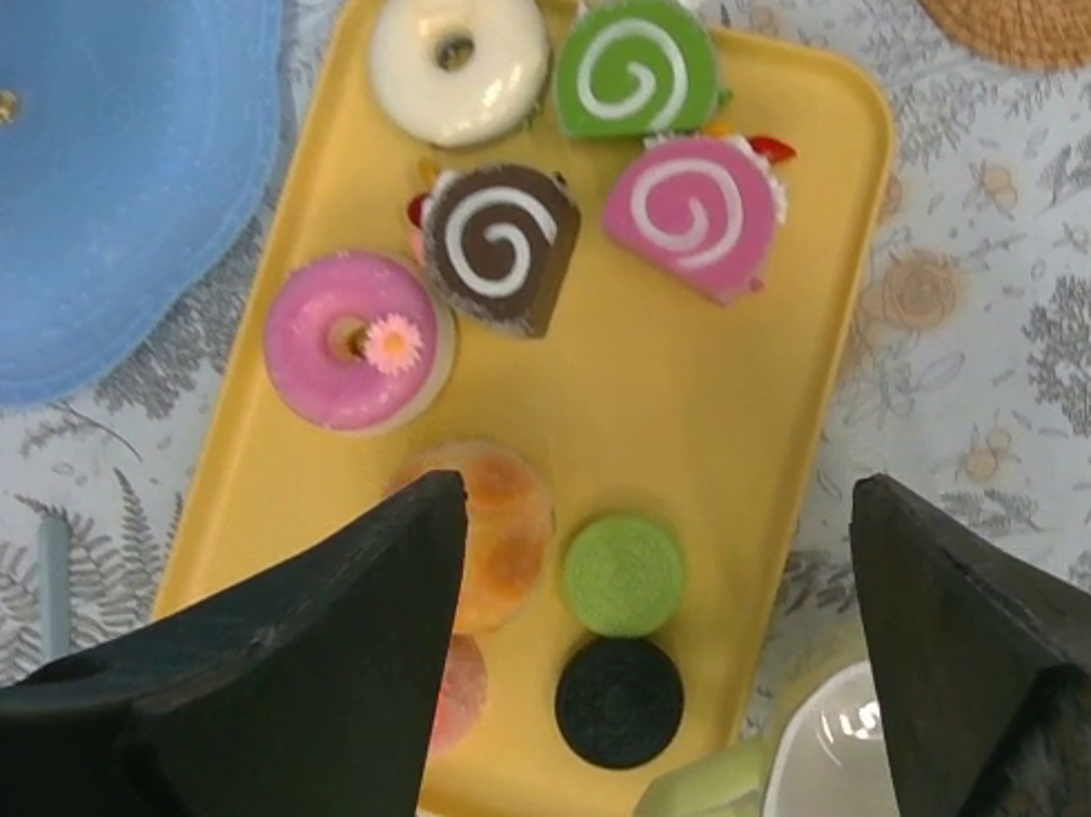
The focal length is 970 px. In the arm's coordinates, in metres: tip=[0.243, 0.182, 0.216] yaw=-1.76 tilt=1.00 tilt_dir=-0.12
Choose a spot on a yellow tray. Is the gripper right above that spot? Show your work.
Yellow tray: pixel (662, 404)
Where the gripper would land: (720, 496)
Error right in the image ~ -0.021 m
Error up in the image ~ 0.035 m
Image right, in the arm's axes = (cos(yaw), sin(yaw)) = (cos(-1.76), sin(-1.76)) = (-0.188, -0.982)
Image up, in the arm's axes = (-sin(yaw), cos(yaw)) = (0.982, -0.188)
Move = error right * image right + error up * image up = -0.021 * (-0.188, -0.982) + 0.035 * (0.982, -0.188) = (0.038, 0.014) m
Target = tip + move = (0.243, 0.182) + (0.038, 0.014) = (0.281, 0.196) m
Length of the move = sqrt(0.038**2 + 0.014**2) = 0.040 m
Lined up (within 0.02 m)? 0.040 >= 0.02, so no
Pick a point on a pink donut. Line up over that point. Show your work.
Pink donut: pixel (348, 292)
Where the gripper would land: (720, 496)
Error right in the image ~ -0.129 m
Error up in the image ~ 0.072 m
Image right, in the arm's axes = (cos(yaw), sin(yaw)) = (cos(-1.76), sin(-1.76)) = (-0.188, -0.982)
Image up, in the arm's axes = (-sin(yaw), cos(yaw)) = (0.982, -0.188)
Move = error right * image right + error up * image up = -0.129 * (-0.188, -0.982) + 0.072 * (0.982, -0.188) = (0.095, 0.113) m
Target = tip + move = (0.243, 0.182) + (0.095, 0.113) = (0.338, 0.295) m
Length of the move = sqrt(0.095**2 + 0.113**2) = 0.148 m
Lined up before moving (within 0.02 m)? 0.148 >= 0.02, so no
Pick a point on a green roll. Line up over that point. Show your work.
Green roll: pixel (622, 571)
Where the gripper would land: (720, 496)
Error right in the image ~ -0.035 m
Error up in the image ~ -0.026 m
Image right, in the arm's axes = (cos(yaw), sin(yaw)) = (cos(-1.76), sin(-1.76)) = (-0.188, -0.982)
Image up, in the arm's axes = (-sin(yaw), cos(yaw)) = (0.982, -0.188)
Move = error right * image right + error up * image up = -0.035 * (-0.188, -0.982) + (-0.026) * (0.982, -0.188) = (-0.019, 0.039) m
Target = tip + move = (0.243, 0.182) + (-0.019, 0.039) = (0.224, 0.221) m
Length of the move = sqrt((-0.019)**2 + 0.039**2) = 0.043 m
Lined up before moving (within 0.02 m)? 0.043 >= 0.02, so no
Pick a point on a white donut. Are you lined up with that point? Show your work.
White donut: pixel (459, 3)
Where the gripper would land: (720, 496)
Error right in the image ~ -0.092 m
Error up in the image ~ 0.179 m
Image right, in the arm's axes = (cos(yaw), sin(yaw)) = (cos(-1.76), sin(-1.76)) = (-0.188, -0.982)
Image up, in the arm's axes = (-sin(yaw), cos(yaw)) = (0.982, -0.188)
Move = error right * image right + error up * image up = -0.092 * (-0.188, -0.982) + 0.179 * (0.982, -0.188) = (0.193, 0.057) m
Target = tip + move = (0.243, 0.182) + (0.193, 0.057) = (0.436, 0.239) m
Length of the move = sqrt(0.193**2 + 0.057**2) = 0.201 m
Lined up (within 0.02 m)? 0.201 >= 0.02, so no
